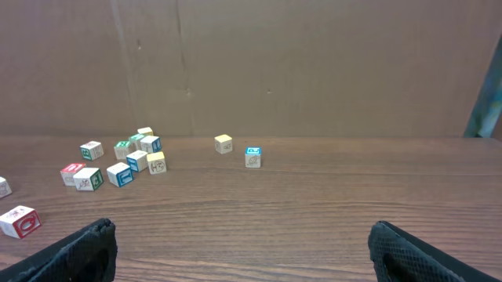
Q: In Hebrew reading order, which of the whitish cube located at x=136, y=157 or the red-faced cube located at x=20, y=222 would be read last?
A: the red-faced cube
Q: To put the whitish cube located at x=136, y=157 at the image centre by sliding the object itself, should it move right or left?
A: right
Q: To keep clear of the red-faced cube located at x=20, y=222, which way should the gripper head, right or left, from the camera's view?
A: right
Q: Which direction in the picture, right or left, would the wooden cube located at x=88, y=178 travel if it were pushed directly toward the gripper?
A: right
